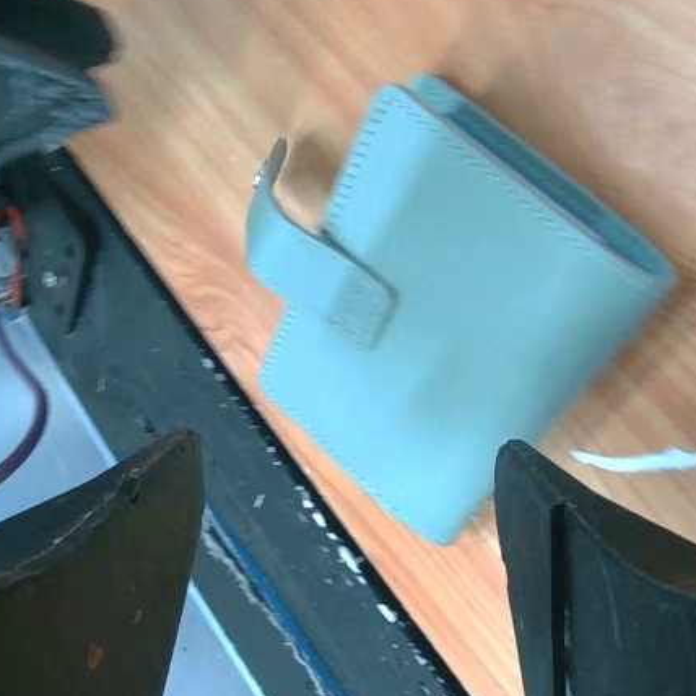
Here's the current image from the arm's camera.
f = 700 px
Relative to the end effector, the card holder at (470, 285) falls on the right.
